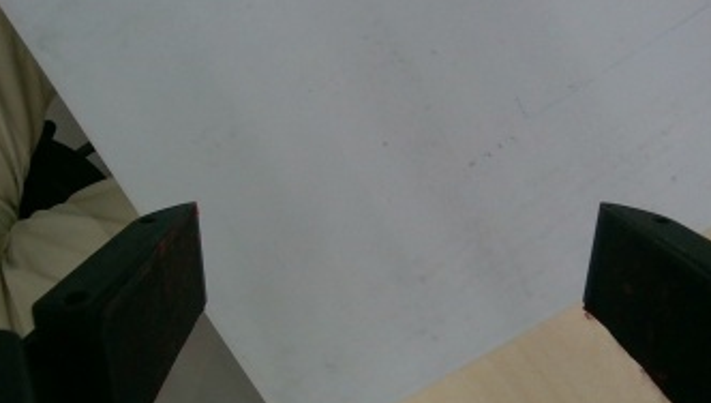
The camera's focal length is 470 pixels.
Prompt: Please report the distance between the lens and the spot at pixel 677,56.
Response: The camera sees the spot at pixel 677,56 at a depth of 26.8 centimetres.

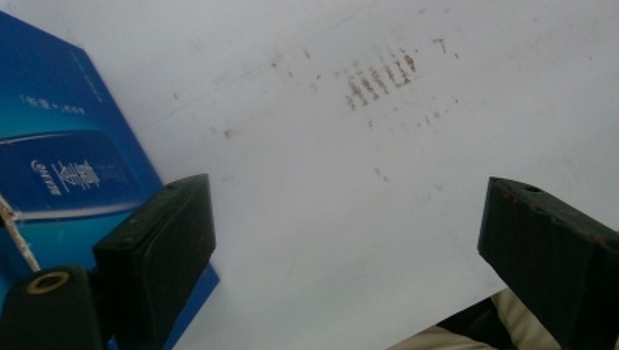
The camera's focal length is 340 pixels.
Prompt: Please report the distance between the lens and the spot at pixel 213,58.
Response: The camera sees the spot at pixel 213,58 at a depth of 28.4 centimetres.

